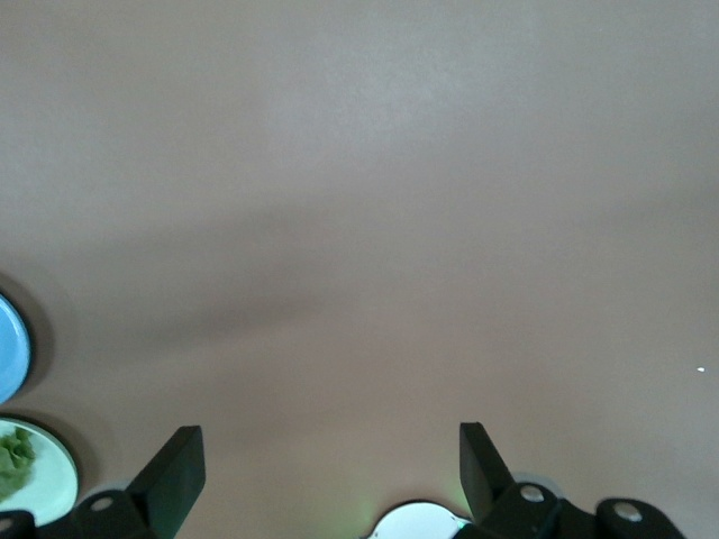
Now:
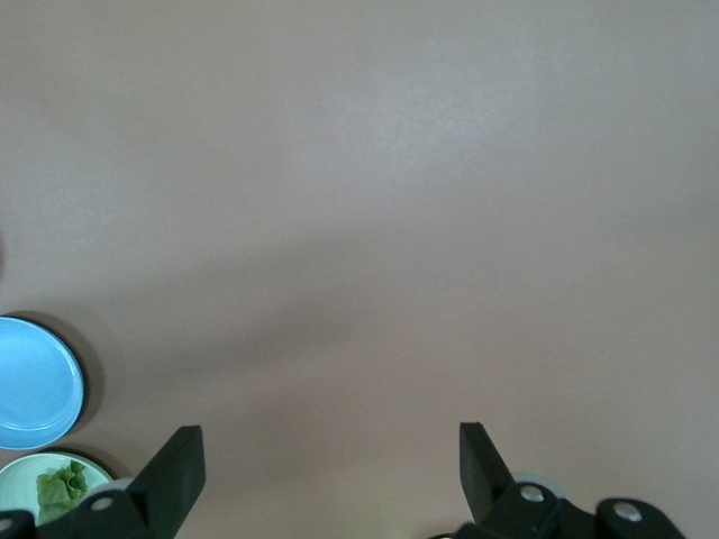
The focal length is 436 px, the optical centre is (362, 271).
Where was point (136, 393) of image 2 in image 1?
[91, 355]
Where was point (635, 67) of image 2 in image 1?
[638, 29]
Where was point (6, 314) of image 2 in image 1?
out of view
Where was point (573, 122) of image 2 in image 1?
[571, 84]
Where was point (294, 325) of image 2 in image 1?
[268, 286]
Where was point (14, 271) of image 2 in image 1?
out of view
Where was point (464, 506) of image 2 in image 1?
[434, 473]
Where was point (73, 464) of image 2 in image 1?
[19, 430]
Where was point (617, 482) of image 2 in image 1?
[581, 449]
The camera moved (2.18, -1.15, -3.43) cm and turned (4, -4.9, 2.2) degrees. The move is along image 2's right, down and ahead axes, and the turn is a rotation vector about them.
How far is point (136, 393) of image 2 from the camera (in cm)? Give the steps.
In image 1: (91, 355)
Lens distortion: small
Corrected for the turn = (91, 355) rotated by (-4, 4.9, -2.2) degrees = (140, 392)
Parallax in x = 140 − 136 = 4 px, too small to triangulate
Estimated depth ≈ 63.1 cm
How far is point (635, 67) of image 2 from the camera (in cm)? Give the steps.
In image 1: (638, 29)
Lens distortion: small
Corrected for the turn = (638, 29) rotated by (-4, 4.9, -2.2) degrees = (672, 44)
Parallax in x = 672 − 635 = 37 px
Pixels from centre = 672 − 362 = 310 px
Depth = (focal length × move right − pixels from centre × move ahead) / parallax = (436 × 2.18 − 310 × (-3.43)) / 37 = (950.48 − (-1063.3)) / 37 = 2013.78 / 37 = 54.4 cm
